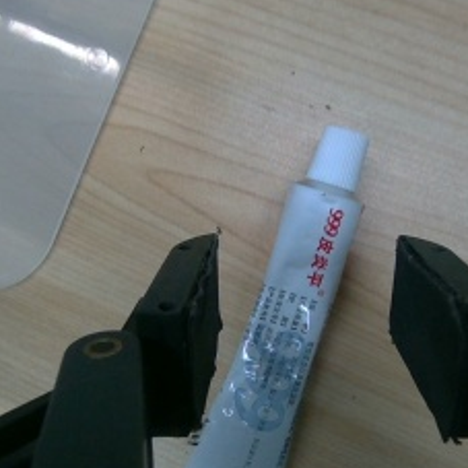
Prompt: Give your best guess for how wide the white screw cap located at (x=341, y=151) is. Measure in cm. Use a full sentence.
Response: Measured across, the white screw cap located at (x=341, y=151) comes to 1.3 centimeters.

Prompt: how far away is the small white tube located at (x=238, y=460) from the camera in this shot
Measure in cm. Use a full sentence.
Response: The small white tube located at (x=238, y=460) has a depth from the camera of 12.1 centimeters.

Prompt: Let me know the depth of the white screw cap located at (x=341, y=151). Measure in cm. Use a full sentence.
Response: The white screw cap located at (x=341, y=151) sits 12.7 centimeters from the camera.

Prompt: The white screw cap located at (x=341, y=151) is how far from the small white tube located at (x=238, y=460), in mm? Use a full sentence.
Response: The small white tube located at (x=238, y=460) and the white screw cap located at (x=341, y=151) sit about 90 millimeters from each other.

